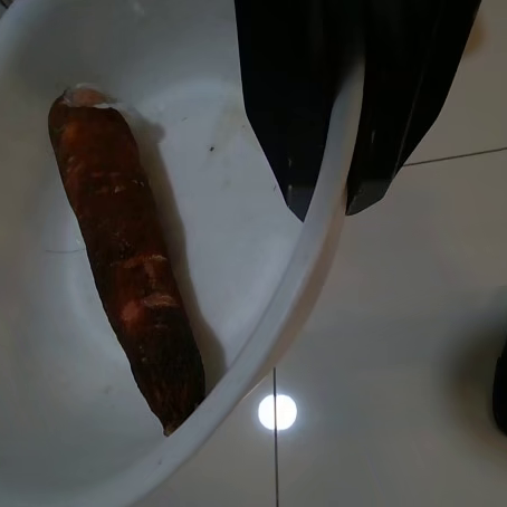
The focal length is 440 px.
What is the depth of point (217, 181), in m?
0.14
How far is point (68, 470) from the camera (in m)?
0.12
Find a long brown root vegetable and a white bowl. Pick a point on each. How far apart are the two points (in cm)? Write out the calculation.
Long brown root vegetable: pixel (104, 181), depth ≈ 13.3 cm
White bowl: pixel (47, 441), depth ≈ 12.7 cm
Gap across the image ≈ 7.8 cm
Depth gap = 13.3 − 12.7 = 0.6 cm
Straight-line distance = √(gap across the image² + depth gap²) = √(7.8² + 0.6²) = 7.8 cm
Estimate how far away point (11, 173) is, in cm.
16.9
